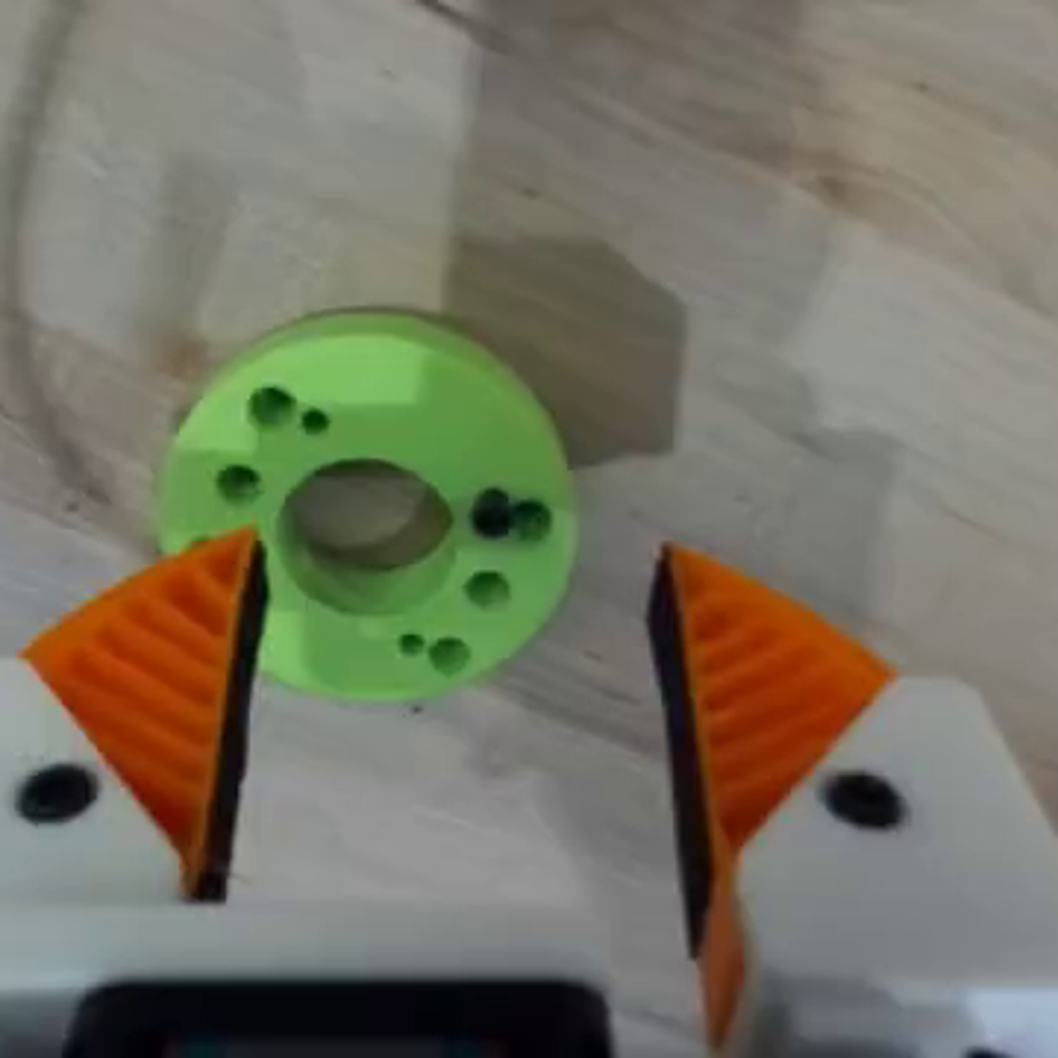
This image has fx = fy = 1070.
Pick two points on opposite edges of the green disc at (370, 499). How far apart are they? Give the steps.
Actual size: about 8.8 cm
Edge pixels: (246, 350), (503, 659)
Size in pixels = sqrt((503 - 246)^2 + (659 - 350)^2) = 402 px
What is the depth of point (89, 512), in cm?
24.8
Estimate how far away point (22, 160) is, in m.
0.212
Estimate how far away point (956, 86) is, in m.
0.202
